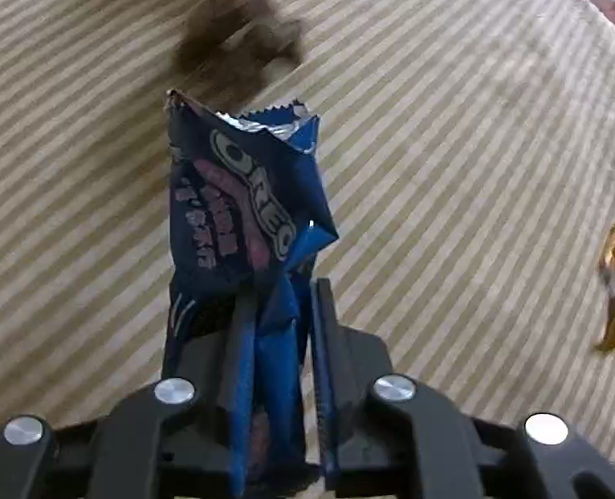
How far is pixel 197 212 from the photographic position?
0.120 metres

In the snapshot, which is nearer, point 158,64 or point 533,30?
point 158,64

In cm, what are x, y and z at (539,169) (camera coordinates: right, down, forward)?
(13.2, -4.1, 25.5)

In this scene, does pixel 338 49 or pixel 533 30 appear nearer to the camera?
pixel 338 49

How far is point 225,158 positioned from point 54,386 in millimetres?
113

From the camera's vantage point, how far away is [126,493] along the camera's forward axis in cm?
5.7

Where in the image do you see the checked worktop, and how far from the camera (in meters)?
(450, 115), 0.250 meters

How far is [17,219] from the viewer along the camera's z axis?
0.174 metres

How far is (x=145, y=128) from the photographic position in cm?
20.2

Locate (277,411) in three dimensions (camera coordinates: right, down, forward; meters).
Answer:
(-0.006, 0.036, 0.106)

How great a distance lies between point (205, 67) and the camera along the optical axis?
0.220 m

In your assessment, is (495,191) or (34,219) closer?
(34,219)

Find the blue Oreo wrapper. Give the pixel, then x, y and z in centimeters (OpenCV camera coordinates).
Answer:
[246,220], at (-1.4, -0.7, 11.5)

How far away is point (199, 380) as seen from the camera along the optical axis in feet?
0.275

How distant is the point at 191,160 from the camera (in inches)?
4.61

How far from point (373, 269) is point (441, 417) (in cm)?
13.6

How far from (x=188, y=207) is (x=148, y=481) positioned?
2.95 inches

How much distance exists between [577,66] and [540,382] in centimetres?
23.3

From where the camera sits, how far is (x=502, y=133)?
257mm
